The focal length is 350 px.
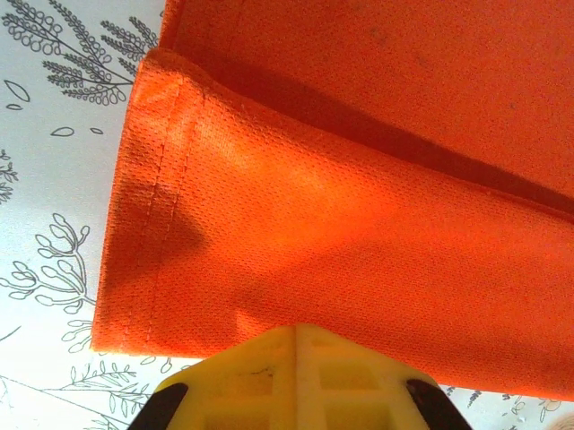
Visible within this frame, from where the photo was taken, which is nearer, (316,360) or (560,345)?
(316,360)

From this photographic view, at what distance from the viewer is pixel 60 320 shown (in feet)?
0.393

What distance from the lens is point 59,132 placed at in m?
0.100

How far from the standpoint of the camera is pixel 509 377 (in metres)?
0.154

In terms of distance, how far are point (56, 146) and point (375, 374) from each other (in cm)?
10.4

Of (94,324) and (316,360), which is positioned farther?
(94,324)

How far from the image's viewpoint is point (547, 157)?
0.454 feet

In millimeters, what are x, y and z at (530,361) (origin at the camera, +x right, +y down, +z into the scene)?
(109, 66, 157)

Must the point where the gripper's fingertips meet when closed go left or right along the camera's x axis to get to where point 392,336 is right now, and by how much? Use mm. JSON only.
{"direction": "right", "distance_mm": 37}

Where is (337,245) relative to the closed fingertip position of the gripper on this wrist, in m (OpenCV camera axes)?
(0.014, -0.024, 0.026)

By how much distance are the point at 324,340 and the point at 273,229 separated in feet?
0.139

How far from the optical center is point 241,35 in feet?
0.330

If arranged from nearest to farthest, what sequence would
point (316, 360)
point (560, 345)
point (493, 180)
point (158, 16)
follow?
point (316, 360)
point (158, 16)
point (493, 180)
point (560, 345)

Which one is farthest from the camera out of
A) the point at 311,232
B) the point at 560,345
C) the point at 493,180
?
the point at 560,345

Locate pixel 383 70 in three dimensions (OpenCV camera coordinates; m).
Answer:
(0.030, -0.047, 0.113)

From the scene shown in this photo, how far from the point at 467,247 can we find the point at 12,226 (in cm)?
15.5

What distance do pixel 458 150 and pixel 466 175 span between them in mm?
11

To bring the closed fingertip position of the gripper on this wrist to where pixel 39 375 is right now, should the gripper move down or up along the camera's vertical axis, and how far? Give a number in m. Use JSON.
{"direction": "down", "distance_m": 0.024}

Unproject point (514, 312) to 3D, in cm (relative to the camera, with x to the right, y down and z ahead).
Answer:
(9.6, 4.2, 14.9)

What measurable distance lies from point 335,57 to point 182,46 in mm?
46

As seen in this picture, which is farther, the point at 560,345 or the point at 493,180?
the point at 560,345

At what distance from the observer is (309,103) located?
4.39 inches

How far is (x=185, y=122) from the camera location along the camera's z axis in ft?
0.303

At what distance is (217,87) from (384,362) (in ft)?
0.254

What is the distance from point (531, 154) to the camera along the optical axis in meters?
0.136

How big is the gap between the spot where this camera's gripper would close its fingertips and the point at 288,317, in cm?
2.8

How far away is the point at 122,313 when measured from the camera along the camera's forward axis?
105 millimetres
